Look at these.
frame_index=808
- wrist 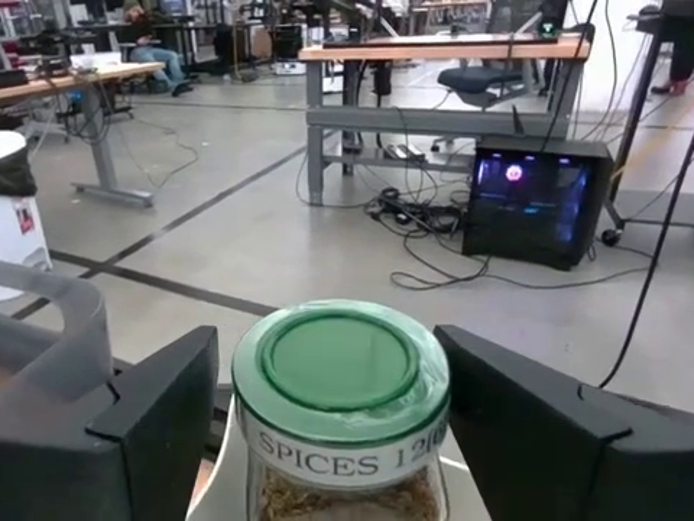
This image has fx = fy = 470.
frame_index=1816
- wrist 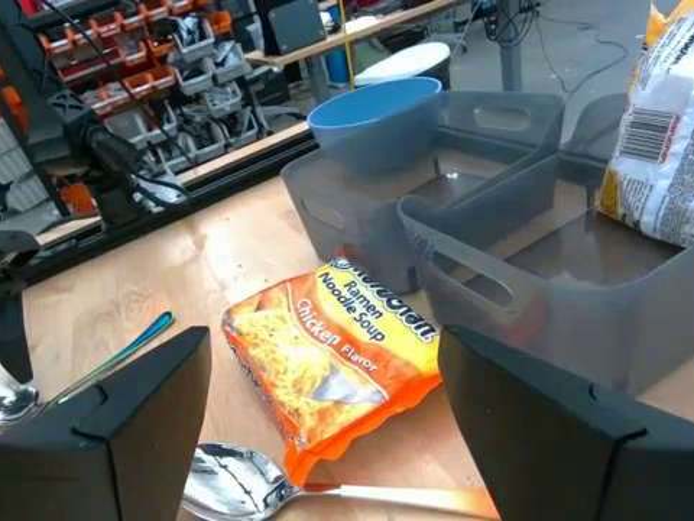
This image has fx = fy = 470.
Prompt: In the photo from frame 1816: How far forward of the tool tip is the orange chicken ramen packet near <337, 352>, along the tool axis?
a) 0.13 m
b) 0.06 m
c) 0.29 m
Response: a

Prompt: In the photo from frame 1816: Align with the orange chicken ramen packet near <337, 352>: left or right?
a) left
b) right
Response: b

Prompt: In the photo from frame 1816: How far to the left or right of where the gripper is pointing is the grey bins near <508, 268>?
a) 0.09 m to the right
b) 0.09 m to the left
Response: a

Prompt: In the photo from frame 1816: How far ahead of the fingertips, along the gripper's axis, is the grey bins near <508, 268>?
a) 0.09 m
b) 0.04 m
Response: a

